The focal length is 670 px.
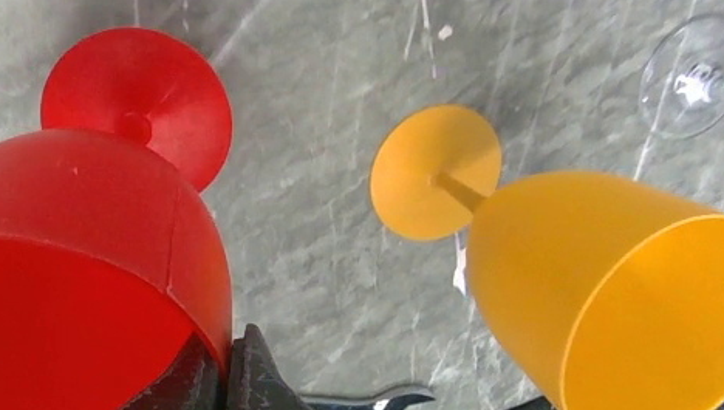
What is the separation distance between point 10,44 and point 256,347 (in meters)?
0.216

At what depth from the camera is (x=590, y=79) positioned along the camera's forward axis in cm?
38.1

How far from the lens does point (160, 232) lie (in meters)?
0.119

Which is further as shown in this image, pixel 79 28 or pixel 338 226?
pixel 338 226

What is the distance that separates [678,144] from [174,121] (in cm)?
30.4

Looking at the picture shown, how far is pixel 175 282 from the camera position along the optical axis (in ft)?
0.358

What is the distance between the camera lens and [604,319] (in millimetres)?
277

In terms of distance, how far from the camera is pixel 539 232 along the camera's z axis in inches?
9.17

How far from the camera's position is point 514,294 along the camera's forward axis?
0.767ft

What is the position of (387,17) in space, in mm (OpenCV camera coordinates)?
(10, -87, 326)

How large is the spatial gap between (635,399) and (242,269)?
0.621 feet

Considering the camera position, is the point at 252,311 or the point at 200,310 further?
the point at 252,311

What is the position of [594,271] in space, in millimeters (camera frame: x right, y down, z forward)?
(67, 20, 207)

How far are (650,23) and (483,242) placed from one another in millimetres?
191

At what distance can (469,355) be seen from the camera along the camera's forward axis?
0.425 metres

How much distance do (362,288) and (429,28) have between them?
5.55 inches

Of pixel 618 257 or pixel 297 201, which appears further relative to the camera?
pixel 297 201

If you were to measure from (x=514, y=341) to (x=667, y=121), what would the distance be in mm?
228

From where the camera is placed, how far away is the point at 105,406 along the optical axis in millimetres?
156

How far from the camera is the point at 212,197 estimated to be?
32.5 centimetres

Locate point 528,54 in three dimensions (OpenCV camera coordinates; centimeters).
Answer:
(8.2, -7.5, 36.1)

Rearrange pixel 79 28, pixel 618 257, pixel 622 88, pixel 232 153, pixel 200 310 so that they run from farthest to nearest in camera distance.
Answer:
1. pixel 622 88
2. pixel 232 153
3. pixel 79 28
4. pixel 618 257
5. pixel 200 310

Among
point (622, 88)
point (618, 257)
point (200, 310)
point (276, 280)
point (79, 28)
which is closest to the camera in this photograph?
point (200, 310)
